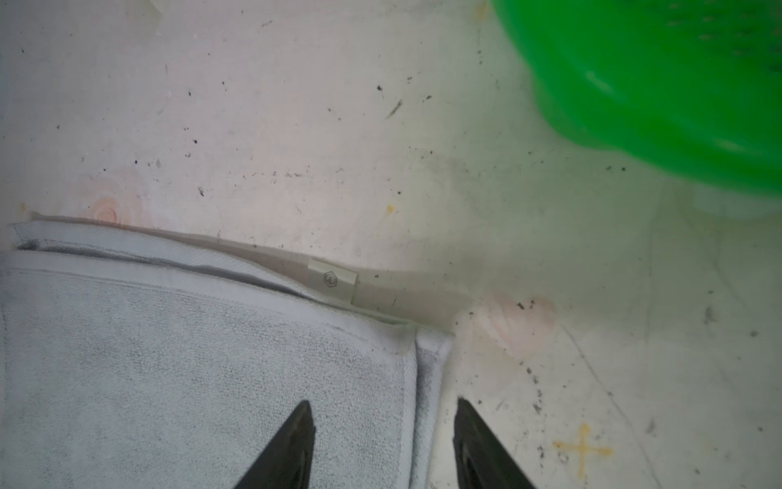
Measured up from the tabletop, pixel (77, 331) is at 0.0 centimeters.
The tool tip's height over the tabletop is 6.1 centimeters.
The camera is 15.0 centimeters above the tabletop.
